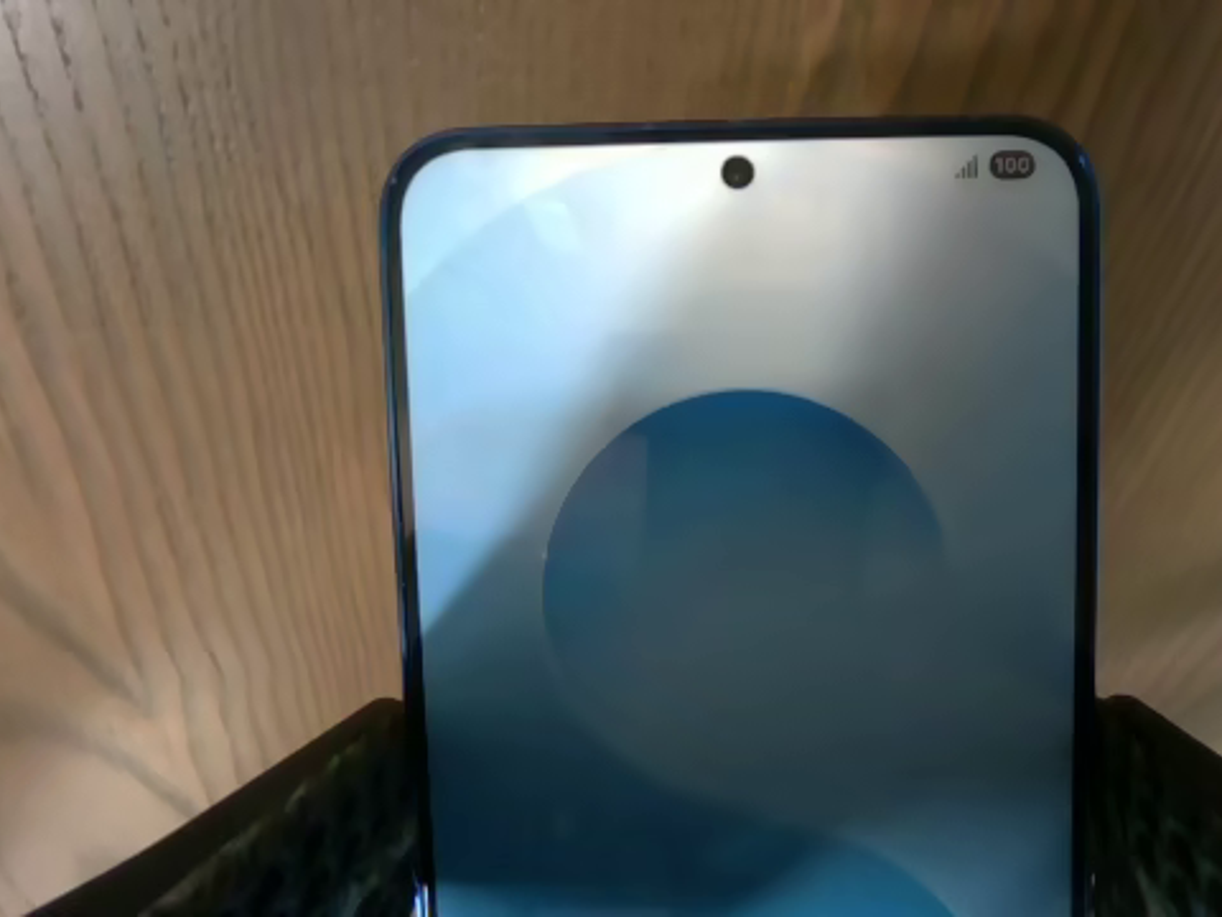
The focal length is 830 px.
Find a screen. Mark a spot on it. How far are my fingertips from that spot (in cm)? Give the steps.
Where the fingertips would meet: at (726, 752), depth ~ 9.5 cm
Screen: at (742, 383), depth ~ 8.3 cm
Ahead = object depth - fingertip depth = 8.3 - 9.5 = -1.2 cm
Right of the fingertips ~ 0.2 cm
Down from the fingertips ~ -4.1 cm
Total distance = sqrt(ahead**2 + right**2 + down**2) = sqrt((-1.2)**2 + 0.2**2 + (-4.1)**2) = 4.3 cm
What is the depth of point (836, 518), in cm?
8.4
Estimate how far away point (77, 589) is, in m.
0.230
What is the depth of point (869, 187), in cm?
7.9
